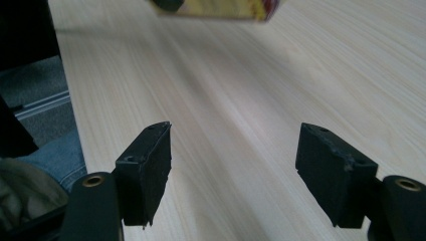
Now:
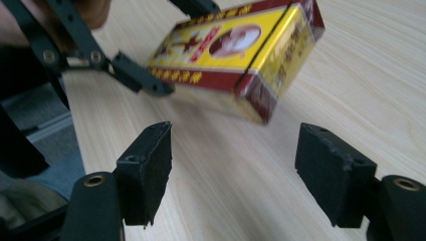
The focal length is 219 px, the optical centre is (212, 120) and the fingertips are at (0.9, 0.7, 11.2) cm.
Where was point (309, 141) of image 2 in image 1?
[311, 140]
